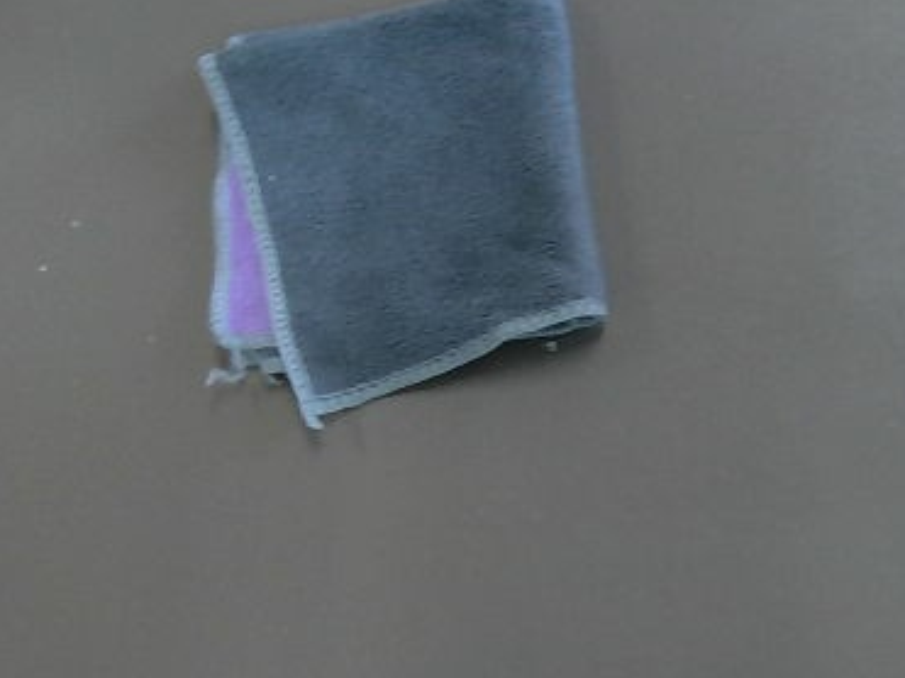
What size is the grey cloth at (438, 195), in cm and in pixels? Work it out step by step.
Actual size ≈ 11.1 cm
Endpoints: (257, 235), (578, 165)
Size in the image = √((578 - 257)² + (235 - 165)²) = 329 px
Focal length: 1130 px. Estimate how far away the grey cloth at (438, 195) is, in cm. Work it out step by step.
Distance = focal length · actual size / size in the image = 1130 · 11.1 / 329 = 38.1 cm
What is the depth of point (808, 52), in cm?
36.9
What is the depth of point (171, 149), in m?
0.399
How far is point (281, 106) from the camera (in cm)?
38.3
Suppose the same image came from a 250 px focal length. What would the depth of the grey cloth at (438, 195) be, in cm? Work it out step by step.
Distance = focal length · actual size / size in the image = 250 · 11.1 / 329 = 8.4 cm
